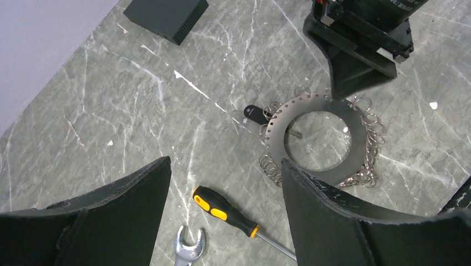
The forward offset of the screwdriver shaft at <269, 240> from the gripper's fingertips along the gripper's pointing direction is 0.3 inches.
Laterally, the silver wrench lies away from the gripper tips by 2.4 inches left.
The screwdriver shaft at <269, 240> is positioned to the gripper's right.
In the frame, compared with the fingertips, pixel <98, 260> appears lower.
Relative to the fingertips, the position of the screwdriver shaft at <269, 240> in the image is lower.
